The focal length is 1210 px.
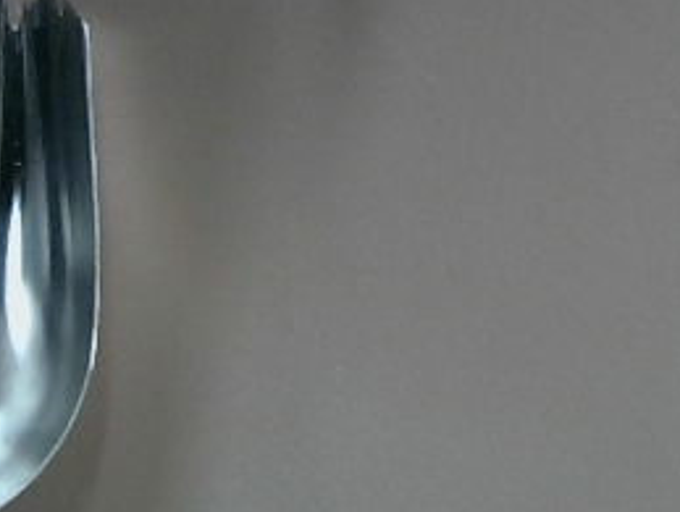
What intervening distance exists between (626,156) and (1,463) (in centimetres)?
18.1

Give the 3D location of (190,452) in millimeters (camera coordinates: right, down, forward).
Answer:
(-41, 54, 340)

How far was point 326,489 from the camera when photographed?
340mm

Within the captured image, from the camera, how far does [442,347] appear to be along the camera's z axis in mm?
335

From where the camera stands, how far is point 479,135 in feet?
1.081

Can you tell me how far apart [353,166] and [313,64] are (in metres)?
0.030

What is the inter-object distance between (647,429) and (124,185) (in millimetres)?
159

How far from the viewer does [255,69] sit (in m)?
0.329

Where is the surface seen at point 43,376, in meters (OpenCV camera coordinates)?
(-0.073, 0.030, 0.306)

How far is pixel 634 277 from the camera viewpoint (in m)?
0.332

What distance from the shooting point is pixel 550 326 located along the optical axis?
0.334m

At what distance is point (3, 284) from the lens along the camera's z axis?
0.309 meters

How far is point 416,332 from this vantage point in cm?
33.5

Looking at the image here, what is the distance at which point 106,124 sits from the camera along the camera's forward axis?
1.088 feet

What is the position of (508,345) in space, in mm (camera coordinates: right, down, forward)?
(46, 24, 335)

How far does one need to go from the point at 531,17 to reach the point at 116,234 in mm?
128

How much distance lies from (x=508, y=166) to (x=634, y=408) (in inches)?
2.96
